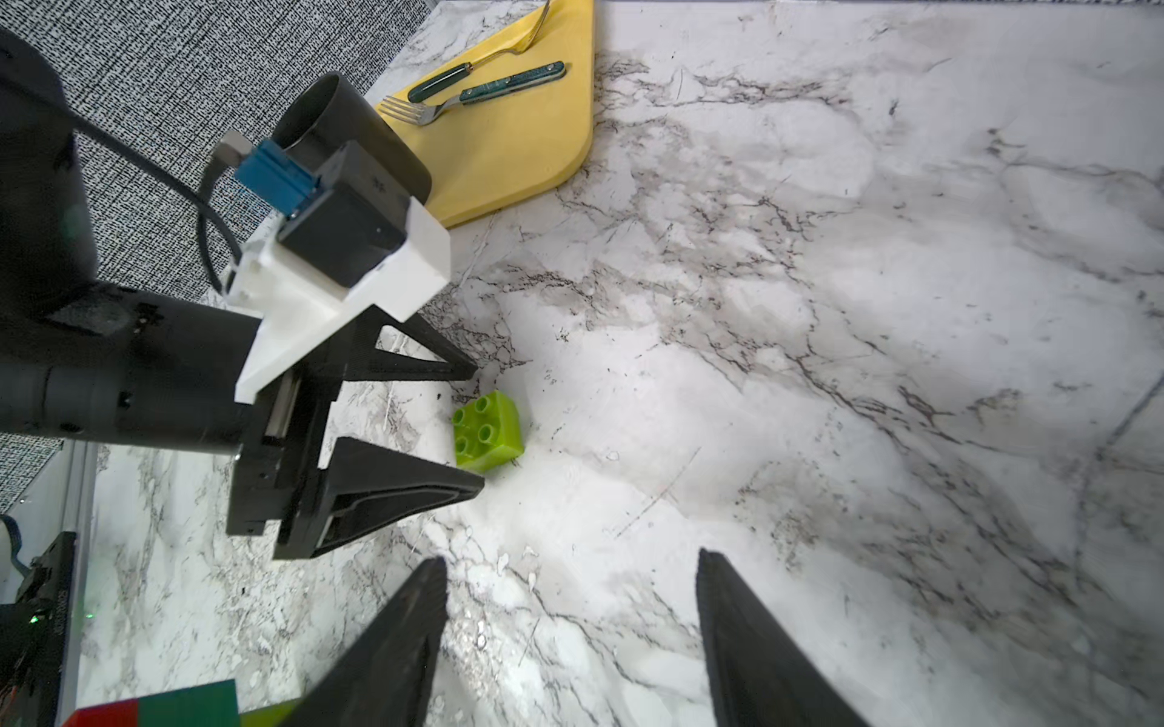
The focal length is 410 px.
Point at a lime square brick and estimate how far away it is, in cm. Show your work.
Position in the image: (487, 428)
Opposite edges: (454, 437), (520, 426)
Apparent size = √((520 - 454)² + (437 - 426)²) = 67 px
Actual size ≈ 3.7 cm
Distance from the camera = focal length · actual size / apparent size = 410 · 3.7 / 67 = 22.6 cm
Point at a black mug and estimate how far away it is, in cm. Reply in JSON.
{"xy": [329, 117], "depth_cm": 29.6}
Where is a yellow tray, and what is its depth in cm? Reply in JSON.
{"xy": [507, 147], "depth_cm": 34.2}
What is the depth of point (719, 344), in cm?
19.8
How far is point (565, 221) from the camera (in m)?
0.280
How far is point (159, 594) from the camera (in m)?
0.329
